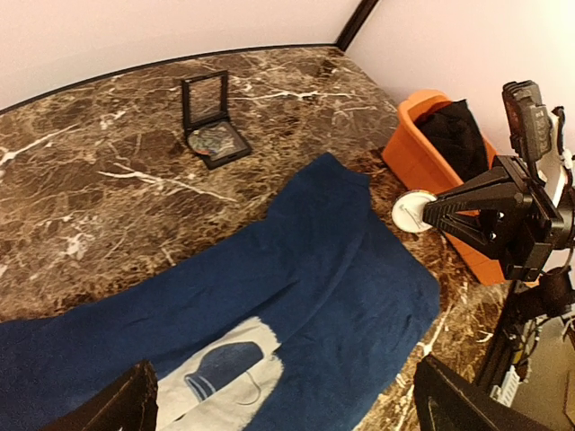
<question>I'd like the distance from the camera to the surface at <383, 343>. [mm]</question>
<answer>330</answer>
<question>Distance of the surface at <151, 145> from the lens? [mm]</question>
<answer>360</answer>
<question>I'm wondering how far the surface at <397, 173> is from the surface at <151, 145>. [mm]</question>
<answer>392</answer>
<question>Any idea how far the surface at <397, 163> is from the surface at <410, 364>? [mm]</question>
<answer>317</answer>
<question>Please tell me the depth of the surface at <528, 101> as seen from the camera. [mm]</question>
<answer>145</answer>
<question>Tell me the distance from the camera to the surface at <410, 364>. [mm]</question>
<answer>345</answer>
